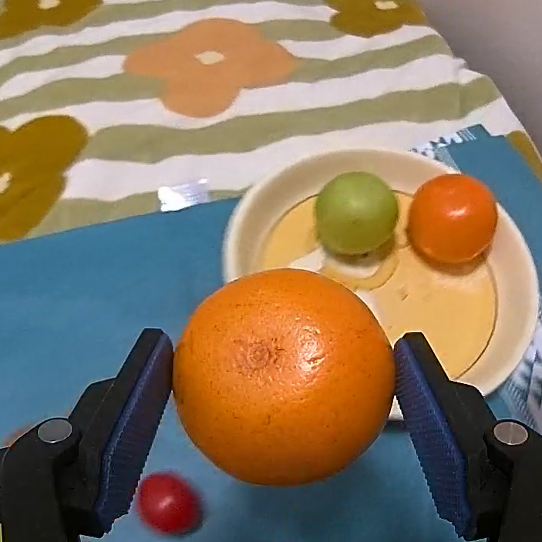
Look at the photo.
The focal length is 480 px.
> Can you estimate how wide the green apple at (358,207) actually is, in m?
0.05m.
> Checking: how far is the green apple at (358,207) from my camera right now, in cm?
28cm.
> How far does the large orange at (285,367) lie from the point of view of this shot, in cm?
10cm.
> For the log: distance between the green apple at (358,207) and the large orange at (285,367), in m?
0.19m.
